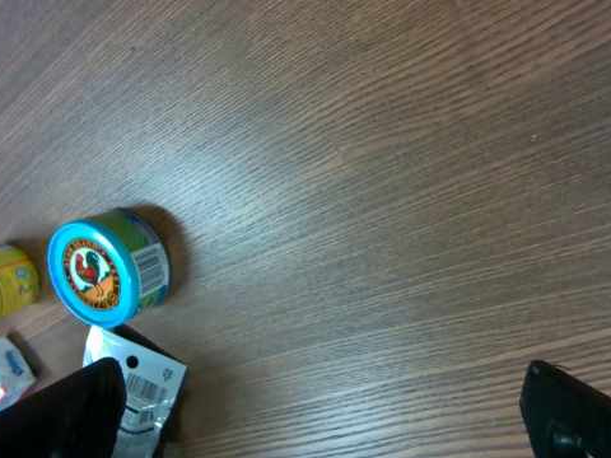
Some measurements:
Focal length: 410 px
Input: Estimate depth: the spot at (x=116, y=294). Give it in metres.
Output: 0.260 m.
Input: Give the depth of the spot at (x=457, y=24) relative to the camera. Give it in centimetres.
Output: 17.9 cm.
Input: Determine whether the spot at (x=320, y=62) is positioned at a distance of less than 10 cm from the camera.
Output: No.
